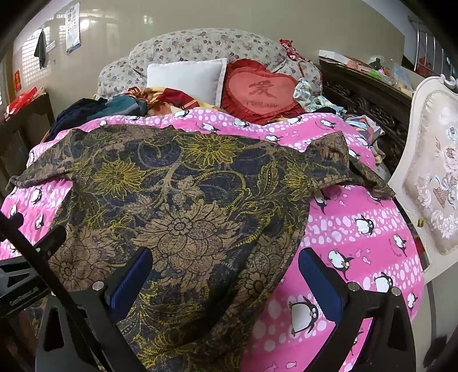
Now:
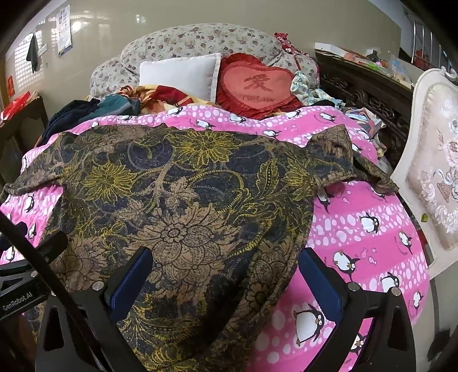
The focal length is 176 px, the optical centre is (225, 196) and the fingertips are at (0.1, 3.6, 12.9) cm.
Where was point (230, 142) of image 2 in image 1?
[234, 145]
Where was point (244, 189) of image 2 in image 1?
[246, 189]
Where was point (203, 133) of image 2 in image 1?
[210, 136]
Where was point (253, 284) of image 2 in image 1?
[252, 274]
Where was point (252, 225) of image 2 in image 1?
[253, 221]
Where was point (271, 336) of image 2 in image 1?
[268, 324]
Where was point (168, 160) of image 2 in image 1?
[176, 159]
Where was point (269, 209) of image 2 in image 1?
[269, 207]
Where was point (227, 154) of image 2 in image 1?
[231, 156]
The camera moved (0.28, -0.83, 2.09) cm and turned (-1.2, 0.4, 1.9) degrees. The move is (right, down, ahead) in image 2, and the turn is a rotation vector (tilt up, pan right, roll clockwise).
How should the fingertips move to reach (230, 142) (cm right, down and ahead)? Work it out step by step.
In image 1: (234, 145)
Lens distortion: small
Without the rotation = (234, 145) rotated by (1.2, -0.4, -1.9) degrees = (231, 141)
Disparity in x = 231 - 230 = 1 px, too small to triangulate
Estimated depth ~ 27.5 cm
Right of the camera ~ 0.8 cm
Down from the camera ~ -8.7 cm
From the fingertips = (right, down, depth) - fingertips = (0.8, -8.7, 27.5) - (0.1, 3.6, 12.9) = (0.7, -12.3, 14.6) cm
Between the fingers? no
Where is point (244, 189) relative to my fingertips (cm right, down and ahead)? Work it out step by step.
In image 1: (246, 189)
Lens distortion: small
Without the rotation = (246, 189) rotated by (1.2, -0.4, -1.9) degrees = (244, 185)
Disparity in y = 185 - 189 = -4 px, too small to triangulate
Estimated depth ~ 25.0 cm
Right of the camera = (x - centre x) * depth / focal length = (244 - 225) * 25.0 / 176 = 2.7 cm
Down from the camera = (y - centre y) * depth / focal length = (189 - 196) * 25.0 / 176 = -1.0 cm
From the fingertips = (right, down, depth) - fingertips = (2.7, -1.0, 25.0) - (0.1, 3.6, 12.9) = (2.6, -4.6, 12.1) cm
Between the fingers? no
